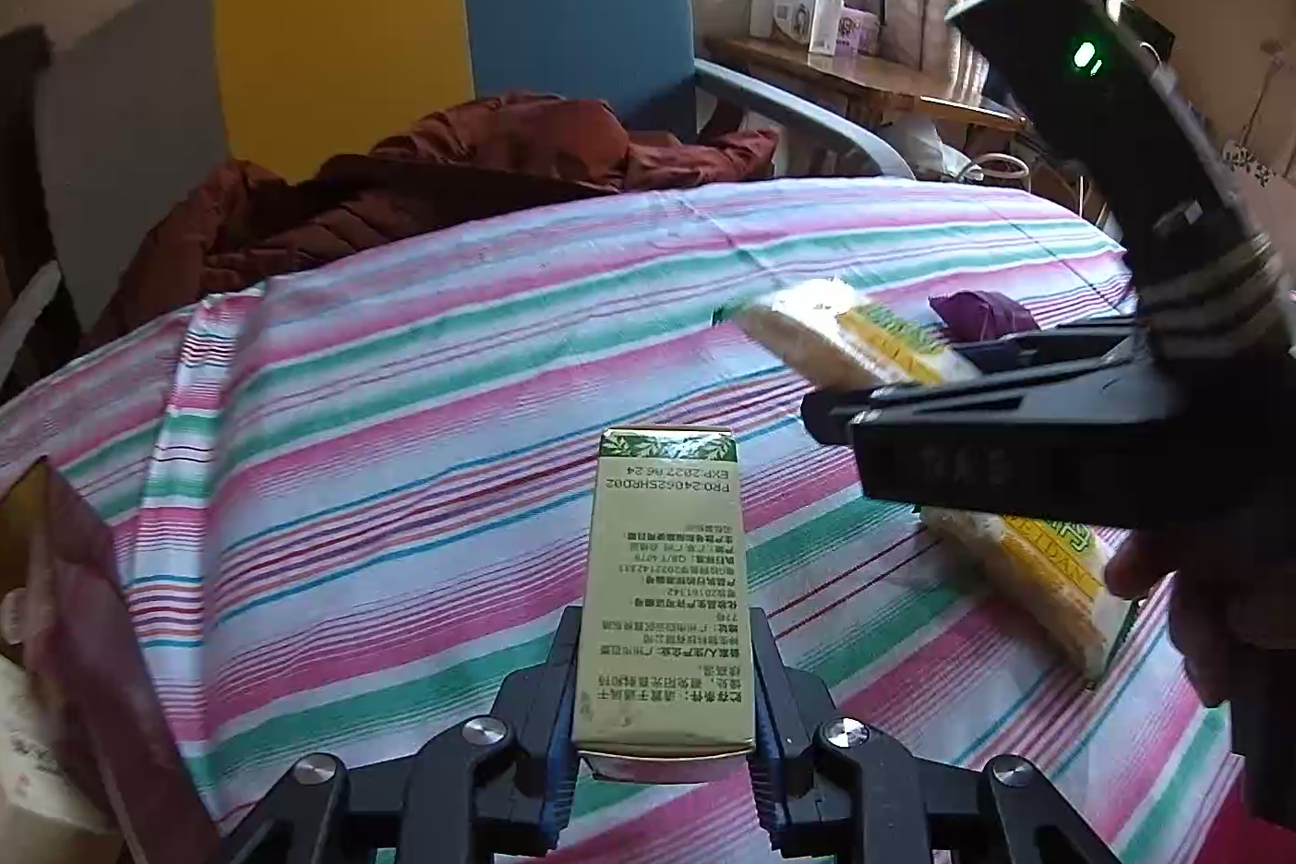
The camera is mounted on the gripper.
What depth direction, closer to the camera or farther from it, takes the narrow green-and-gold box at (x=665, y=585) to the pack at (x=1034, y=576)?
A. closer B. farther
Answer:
B.
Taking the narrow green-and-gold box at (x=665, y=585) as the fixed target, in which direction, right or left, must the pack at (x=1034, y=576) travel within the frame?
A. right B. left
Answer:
B.
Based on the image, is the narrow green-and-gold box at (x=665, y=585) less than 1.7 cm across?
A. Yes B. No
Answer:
B.
